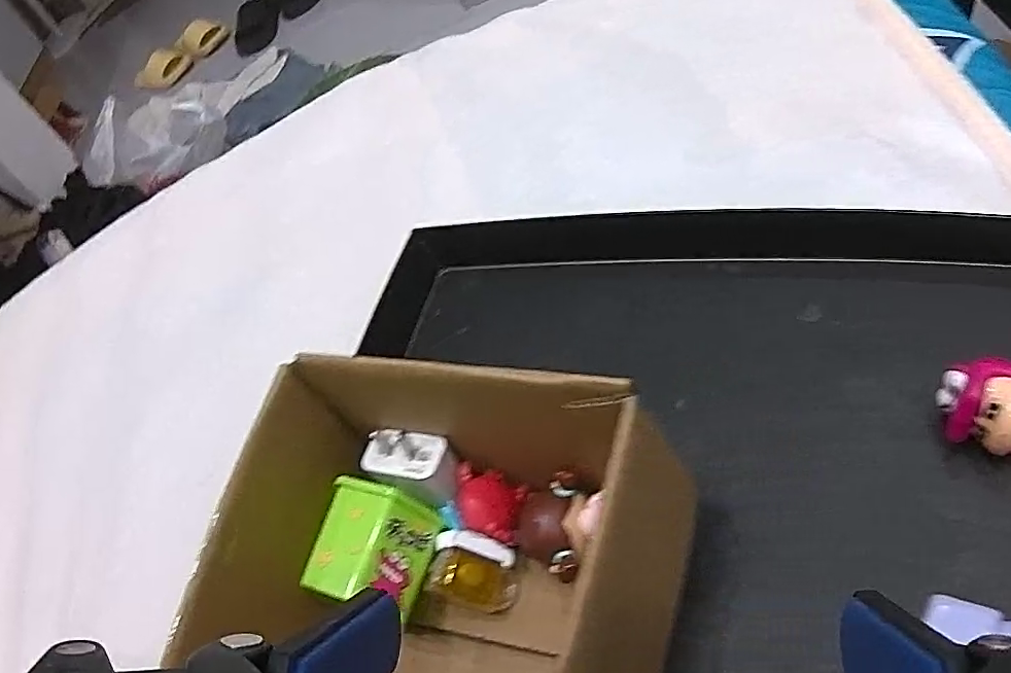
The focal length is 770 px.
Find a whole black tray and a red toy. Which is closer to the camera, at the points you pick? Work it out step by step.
Whole black tray: at (788, 345), depth ≈ 33.9 cm
Red toy: at (490, 507), depth ≈ 30.1 cm
Compare the depths: 30.1 < 33.9
Closer to the camera: red toy
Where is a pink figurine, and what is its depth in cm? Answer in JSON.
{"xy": [987, 400], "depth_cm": 27.0}
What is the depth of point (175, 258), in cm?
50.0
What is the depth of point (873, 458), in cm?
30.5
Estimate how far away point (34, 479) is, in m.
0.45
